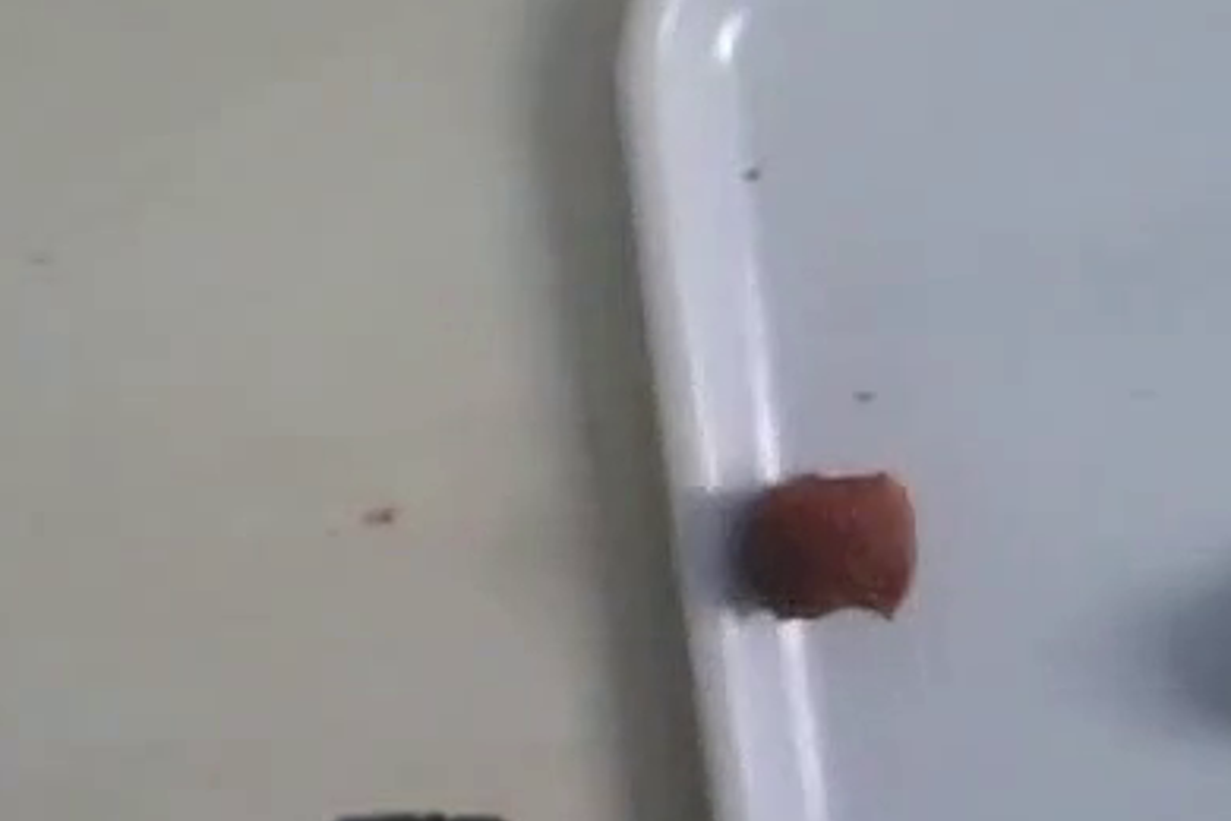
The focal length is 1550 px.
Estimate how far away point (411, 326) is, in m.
0.26
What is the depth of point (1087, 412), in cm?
24.3
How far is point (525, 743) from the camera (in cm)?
25.6
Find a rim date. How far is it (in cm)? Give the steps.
Pixel: (825, 544)
Endpoints: (730, 550), (916, 543)
Span in the image = sqrt((916 - 730)**2 + (550 - 543)**2) = 186 px
Real span ~ 2.9 cm
Depth = focal length * real span / span in the image = 1550 * 2.9 / 186 = 24.2 cm
